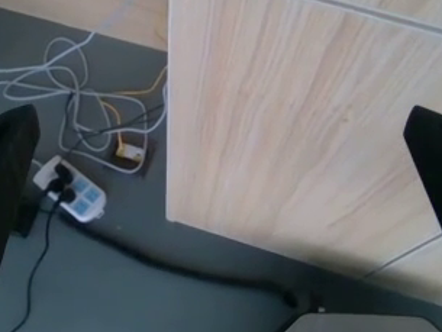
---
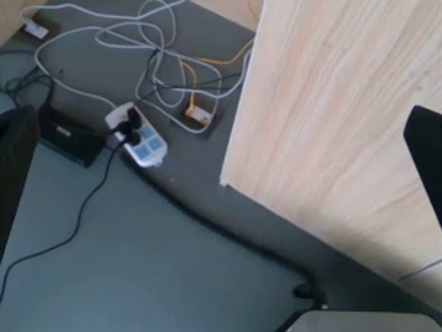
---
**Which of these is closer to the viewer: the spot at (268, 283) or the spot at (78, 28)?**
The spot at (268, 283)

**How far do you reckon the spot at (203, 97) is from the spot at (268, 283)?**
Approx. 0.435 metres

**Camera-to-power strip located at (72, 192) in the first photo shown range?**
Approx. 0.990 metres

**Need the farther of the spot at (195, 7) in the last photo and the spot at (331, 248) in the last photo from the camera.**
The spot at (195, 7) in the last photo

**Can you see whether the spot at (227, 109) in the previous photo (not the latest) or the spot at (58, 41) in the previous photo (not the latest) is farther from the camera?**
The spot at (58, 41) in the previous photo (not the latest)

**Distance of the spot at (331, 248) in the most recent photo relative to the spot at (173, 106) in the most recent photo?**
Approx. 0.463 metres

